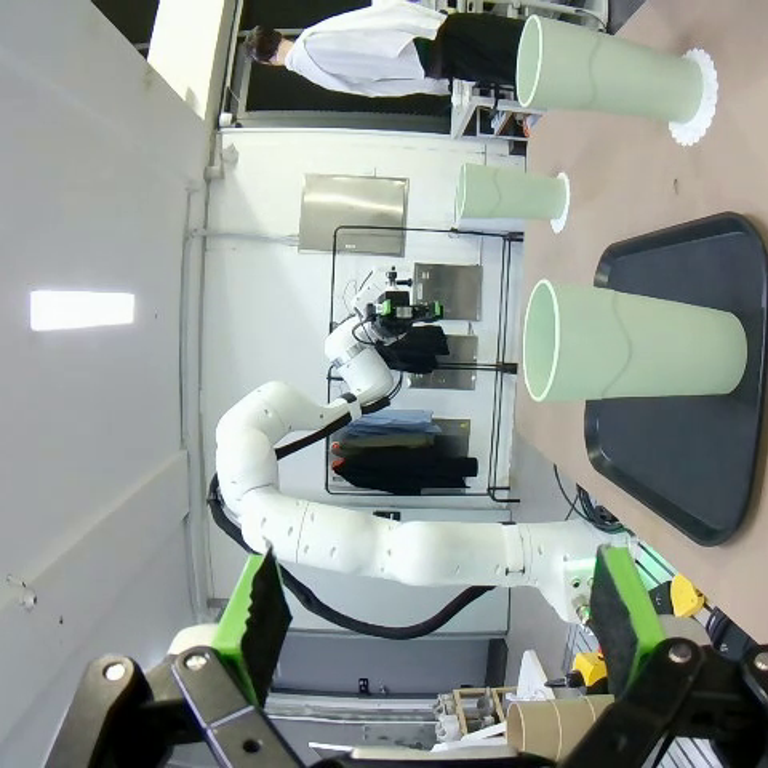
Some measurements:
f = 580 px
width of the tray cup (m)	0.073
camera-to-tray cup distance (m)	0.376
